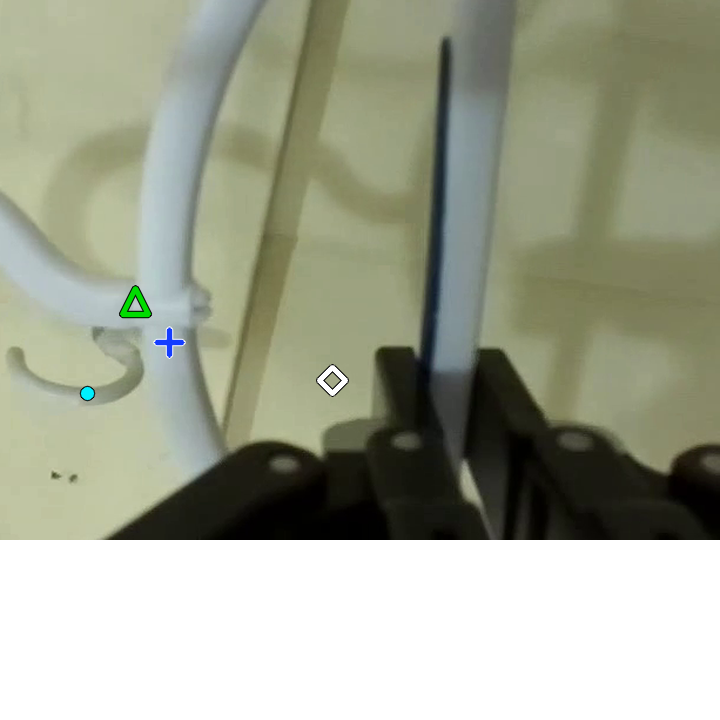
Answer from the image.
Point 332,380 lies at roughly 0.296 meters from the camera.
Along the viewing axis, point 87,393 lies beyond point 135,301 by 0.101 meters.
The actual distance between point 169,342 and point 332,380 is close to 0.146 meters.
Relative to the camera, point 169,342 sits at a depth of 0.154 meters.
